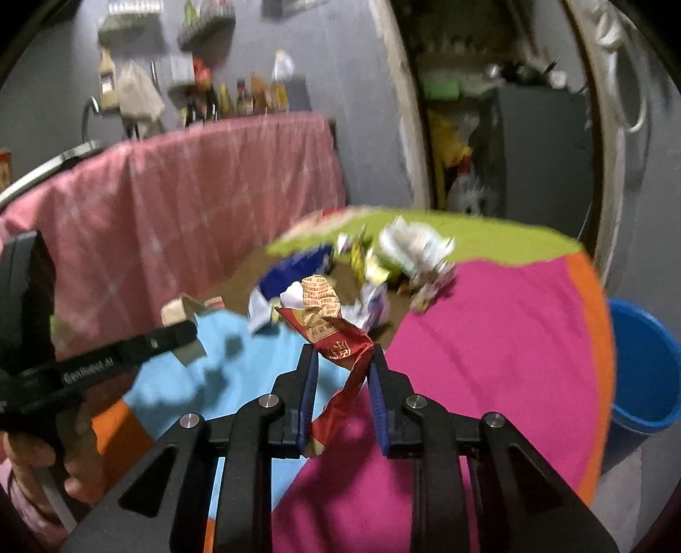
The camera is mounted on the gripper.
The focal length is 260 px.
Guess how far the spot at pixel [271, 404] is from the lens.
7.5 centimeters
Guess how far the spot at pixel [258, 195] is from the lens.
46.3 centimeters
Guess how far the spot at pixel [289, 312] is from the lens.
12.4 centimeters
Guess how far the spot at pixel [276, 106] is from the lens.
62.6 centimeters
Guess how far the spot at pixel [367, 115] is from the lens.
67.8 centimeters
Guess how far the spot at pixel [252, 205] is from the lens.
45.2 centimeters
